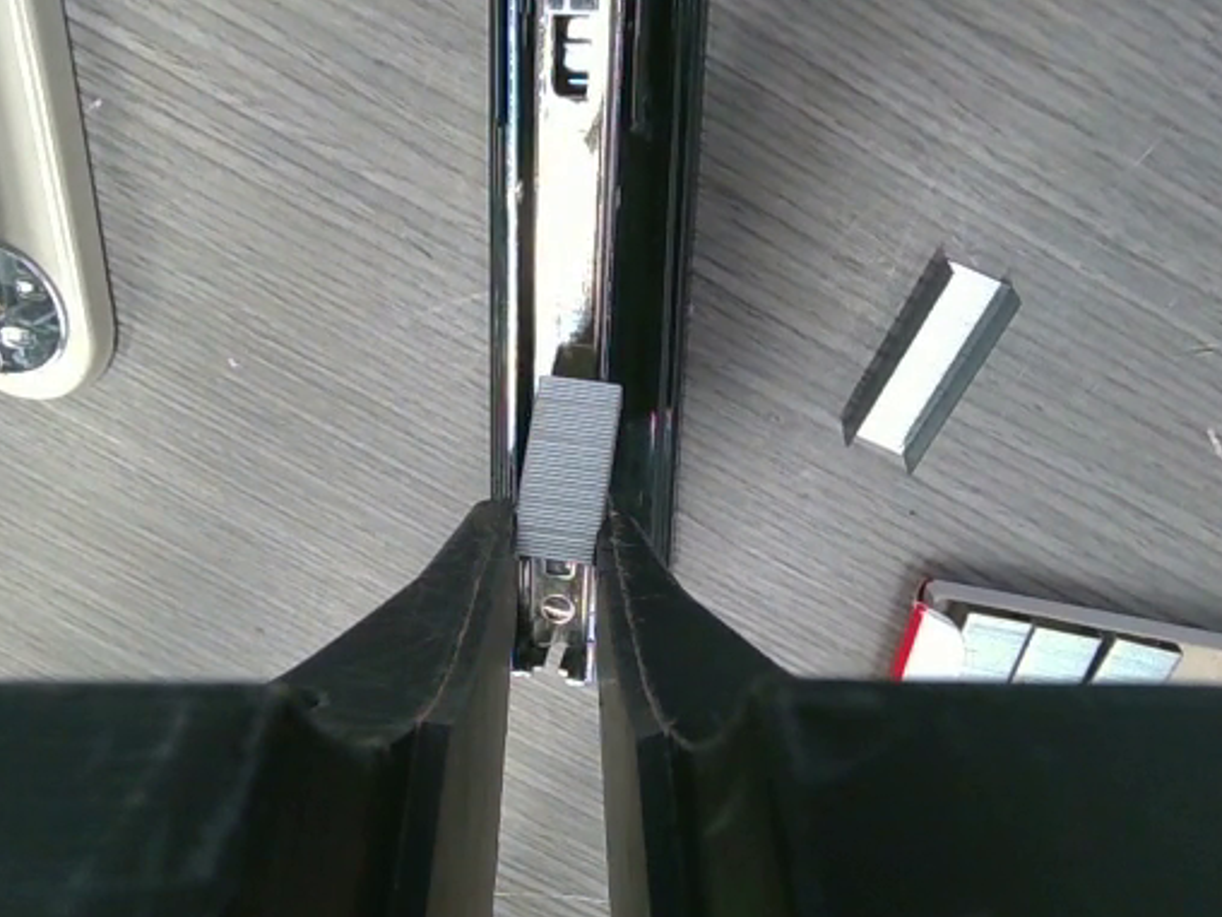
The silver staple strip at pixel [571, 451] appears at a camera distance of 13.5 centimetres.
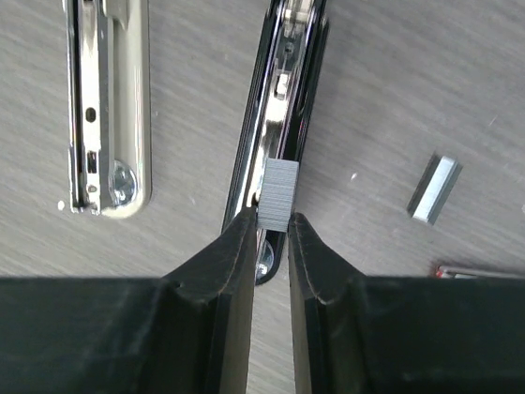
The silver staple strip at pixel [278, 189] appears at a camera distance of 13.8 centimetres.
